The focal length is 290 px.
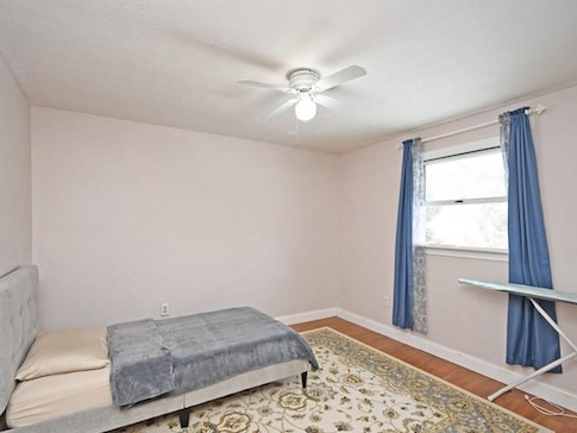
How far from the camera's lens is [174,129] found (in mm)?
3330

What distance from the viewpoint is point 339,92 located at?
2.49m

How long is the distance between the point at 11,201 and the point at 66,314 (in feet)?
4.26

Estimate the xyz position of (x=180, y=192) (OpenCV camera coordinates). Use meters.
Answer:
(-1.29, -0.28, 3.35)

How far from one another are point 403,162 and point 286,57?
218 centimetres

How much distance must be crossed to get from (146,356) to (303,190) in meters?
3.03

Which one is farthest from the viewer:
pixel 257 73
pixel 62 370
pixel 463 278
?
pixel 463 278

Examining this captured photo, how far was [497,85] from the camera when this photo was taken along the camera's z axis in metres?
2.42

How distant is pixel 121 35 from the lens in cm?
169

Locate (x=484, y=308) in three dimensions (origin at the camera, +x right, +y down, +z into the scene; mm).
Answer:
(1896, 908, 2909)

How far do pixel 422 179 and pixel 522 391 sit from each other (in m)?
2.22

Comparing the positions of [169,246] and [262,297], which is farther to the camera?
[262,297]

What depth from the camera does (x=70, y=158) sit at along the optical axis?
275 centimetres

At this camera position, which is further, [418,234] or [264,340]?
[418,234]

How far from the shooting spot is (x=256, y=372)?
7.40ft

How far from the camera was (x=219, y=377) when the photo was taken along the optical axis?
81.3 inches

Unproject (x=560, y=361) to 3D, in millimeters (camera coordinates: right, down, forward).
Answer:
(2051, 1104, 2282)

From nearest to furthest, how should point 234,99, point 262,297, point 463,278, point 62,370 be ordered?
1. point 62,370
2. point 234,99
3. point 463,278
4. point 262,297

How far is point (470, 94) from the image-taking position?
2.59 metres

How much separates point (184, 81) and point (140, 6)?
773 mm

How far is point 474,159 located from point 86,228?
404cm

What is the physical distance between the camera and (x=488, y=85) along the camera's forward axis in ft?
7.94

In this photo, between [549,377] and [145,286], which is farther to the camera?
[145,286]
